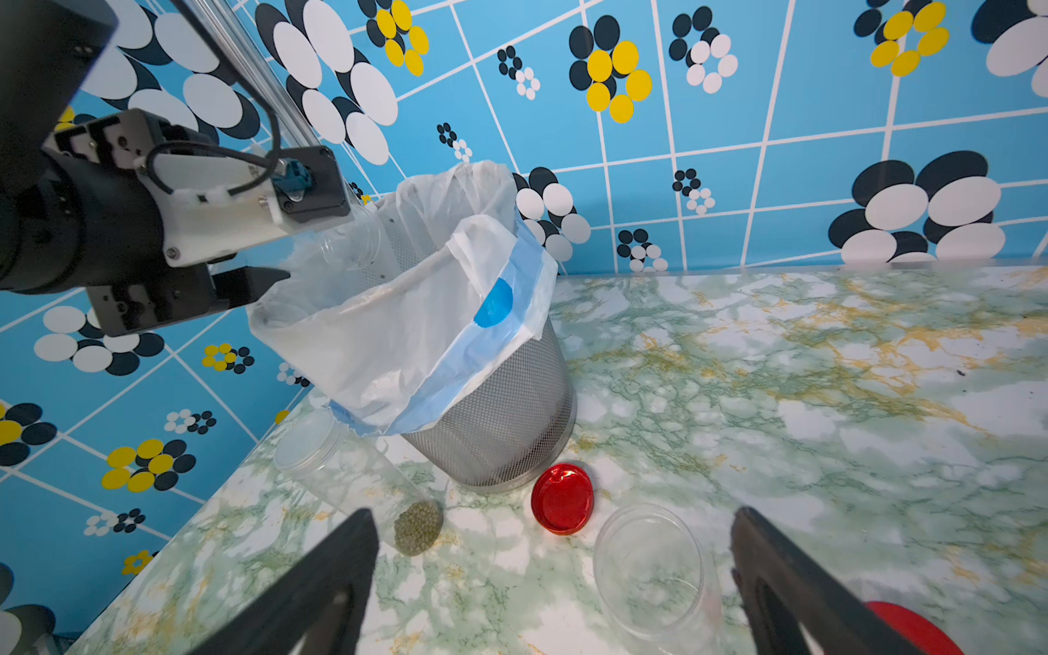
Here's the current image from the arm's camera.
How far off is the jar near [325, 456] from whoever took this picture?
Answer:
29.9 cm
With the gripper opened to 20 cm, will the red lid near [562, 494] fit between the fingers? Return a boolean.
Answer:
true
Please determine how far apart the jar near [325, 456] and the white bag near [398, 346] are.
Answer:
13.0 cm
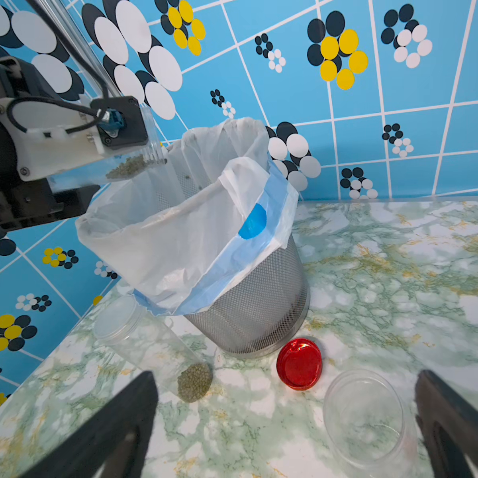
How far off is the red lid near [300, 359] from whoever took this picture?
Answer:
38.3 cm
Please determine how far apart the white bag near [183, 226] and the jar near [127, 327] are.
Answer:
14.8 cm
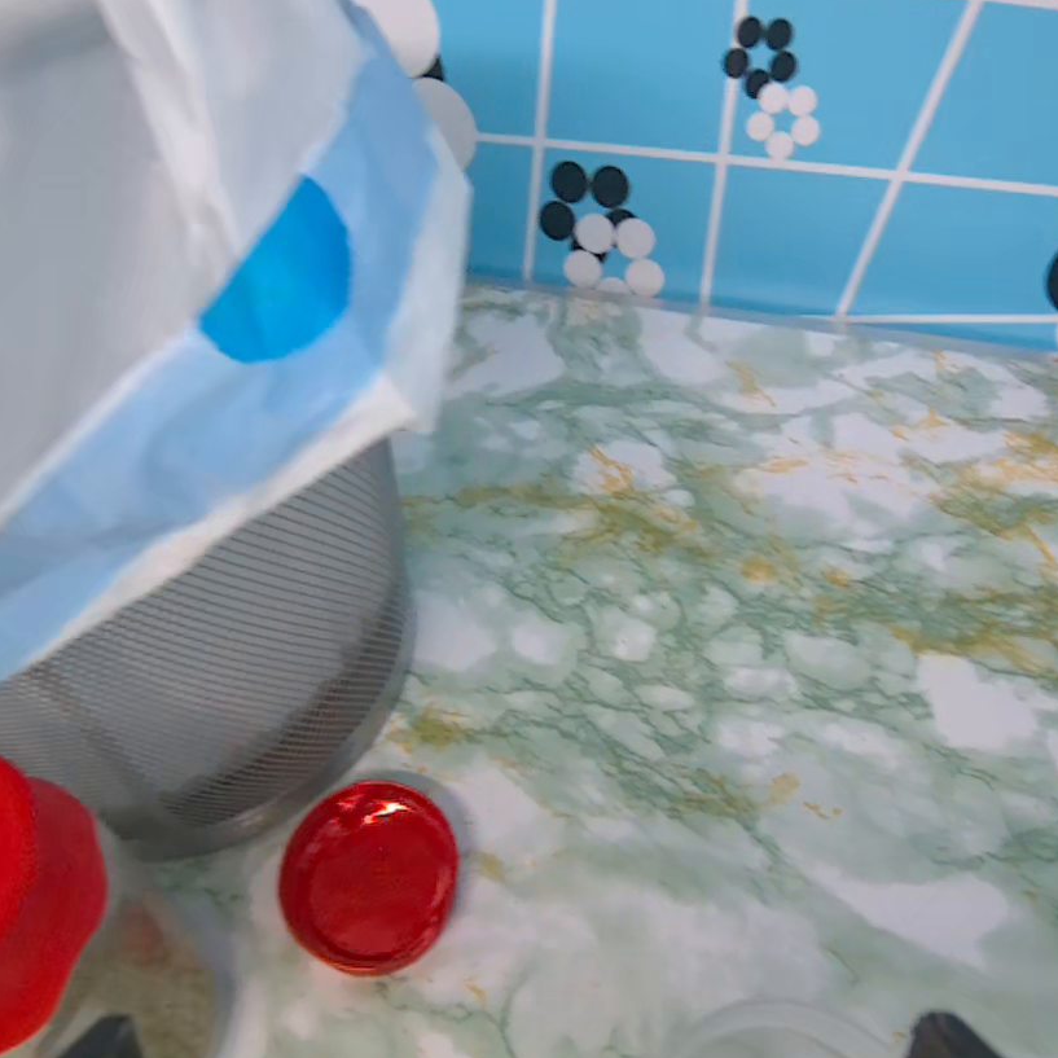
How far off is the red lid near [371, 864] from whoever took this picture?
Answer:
32.5 cm
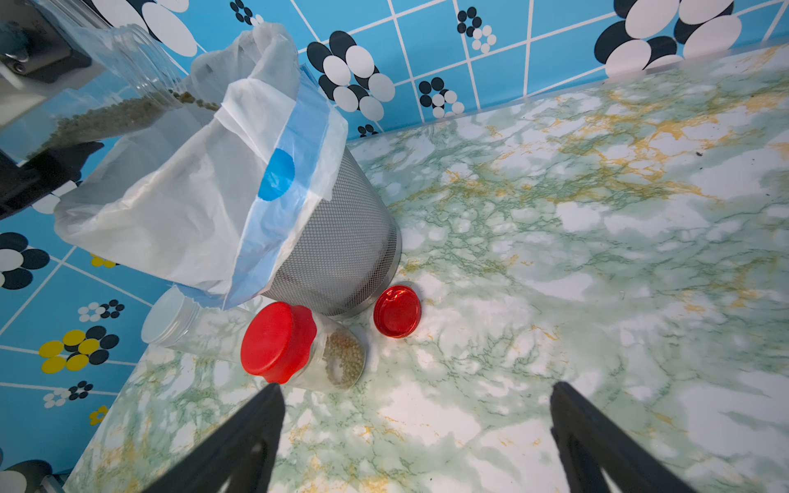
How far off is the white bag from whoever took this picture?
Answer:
18.9 cm
